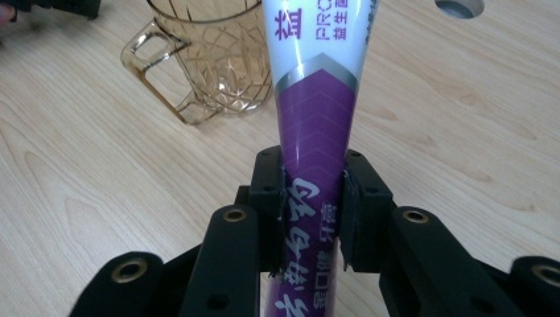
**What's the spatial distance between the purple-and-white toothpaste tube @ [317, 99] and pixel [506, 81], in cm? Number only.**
27.4

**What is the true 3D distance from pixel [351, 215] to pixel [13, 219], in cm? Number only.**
25.2

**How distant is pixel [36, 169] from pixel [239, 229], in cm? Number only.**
24.1

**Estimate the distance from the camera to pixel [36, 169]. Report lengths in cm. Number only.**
22.5

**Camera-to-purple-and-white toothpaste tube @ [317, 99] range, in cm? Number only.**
7.1

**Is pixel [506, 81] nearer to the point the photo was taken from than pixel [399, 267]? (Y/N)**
N.

